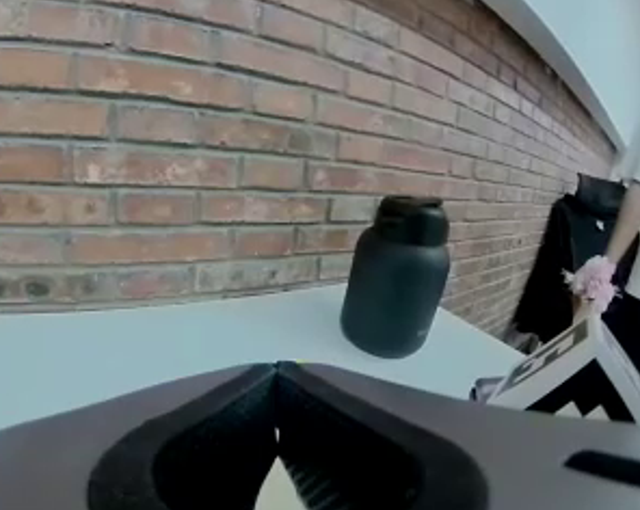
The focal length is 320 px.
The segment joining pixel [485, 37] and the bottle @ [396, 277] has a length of 72 cm.
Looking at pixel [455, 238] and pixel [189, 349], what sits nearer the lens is pixel [189, 349].
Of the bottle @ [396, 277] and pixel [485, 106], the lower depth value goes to the bottle @ [396, 277].
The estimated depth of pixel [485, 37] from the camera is 70 cm.
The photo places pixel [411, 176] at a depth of 70 cm.
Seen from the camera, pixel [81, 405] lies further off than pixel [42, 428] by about 21 cm.
